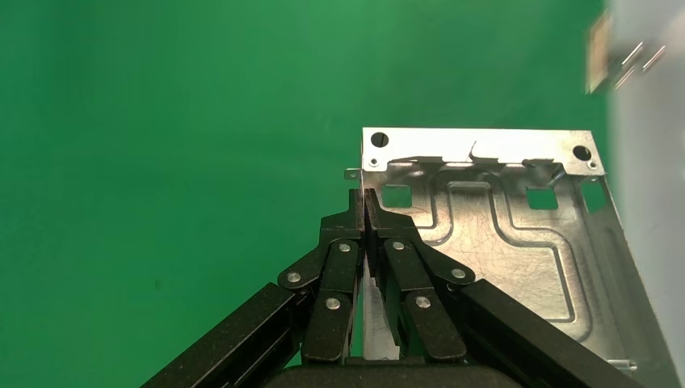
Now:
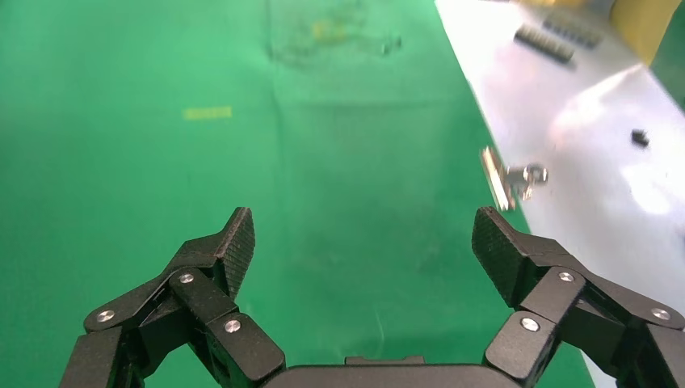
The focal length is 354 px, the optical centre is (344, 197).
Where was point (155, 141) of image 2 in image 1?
out of view
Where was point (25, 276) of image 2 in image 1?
[113, 58]
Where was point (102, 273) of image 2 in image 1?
[180, 69]
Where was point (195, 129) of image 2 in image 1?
out of view
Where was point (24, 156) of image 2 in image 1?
out of view
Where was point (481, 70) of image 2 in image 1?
out of view
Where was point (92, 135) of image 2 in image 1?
out of view
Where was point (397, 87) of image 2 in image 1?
out of view
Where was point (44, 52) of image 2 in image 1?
out of view
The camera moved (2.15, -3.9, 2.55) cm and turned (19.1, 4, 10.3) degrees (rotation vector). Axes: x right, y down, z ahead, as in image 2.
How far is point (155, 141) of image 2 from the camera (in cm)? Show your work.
Same point in image 1: out of view, so can't triangulate
Depth ≈ 33.3 cm
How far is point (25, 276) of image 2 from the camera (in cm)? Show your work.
Same point in image 1: (113, 58)
Lens distortion: small
Corrected for the turn = (113, 58) rotated by (-19.1, -4, -10.3) degrees = (79, 223)
Disparity in x = 79 - 25 = 54 px
Pixels from centre = 79 - 344 = -265 px
Depth = (focal length · move right - pixels from centre · move ahead) / disparity = (354 · 2.15 - (-265) · 2.55) / 54 = (761.1 - (-675.75)) / 54 = 1436.85 / 54 = 26.6 cm
